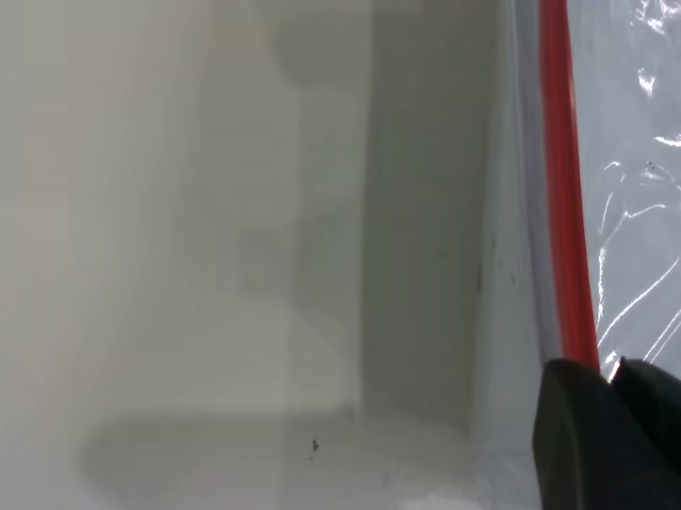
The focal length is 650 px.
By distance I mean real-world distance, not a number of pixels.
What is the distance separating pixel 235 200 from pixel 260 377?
0.07 metres

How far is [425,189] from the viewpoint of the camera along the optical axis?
280mm

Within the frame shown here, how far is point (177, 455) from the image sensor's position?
23.5 cm

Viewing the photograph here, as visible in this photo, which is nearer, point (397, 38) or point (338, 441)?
point (338, 441)

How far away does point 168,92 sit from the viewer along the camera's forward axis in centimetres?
27.4

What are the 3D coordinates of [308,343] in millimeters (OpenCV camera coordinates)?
(-16, 32, 255)

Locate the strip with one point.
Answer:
(563, 191)

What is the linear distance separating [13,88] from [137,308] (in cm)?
10.4

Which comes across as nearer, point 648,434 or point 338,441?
point 648,434

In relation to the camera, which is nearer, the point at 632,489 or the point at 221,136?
the point at 632,489

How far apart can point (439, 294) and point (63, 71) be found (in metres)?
0.18

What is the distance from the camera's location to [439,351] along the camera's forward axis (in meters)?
0.26

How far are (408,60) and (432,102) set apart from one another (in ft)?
0.08

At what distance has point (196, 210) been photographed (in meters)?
0.26

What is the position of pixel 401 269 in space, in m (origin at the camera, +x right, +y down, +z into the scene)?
(0.022, 0.003, 0.270)

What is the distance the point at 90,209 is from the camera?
10.04 inches

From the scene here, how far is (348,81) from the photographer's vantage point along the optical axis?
0.29 metres

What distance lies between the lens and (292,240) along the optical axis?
265 millimetres
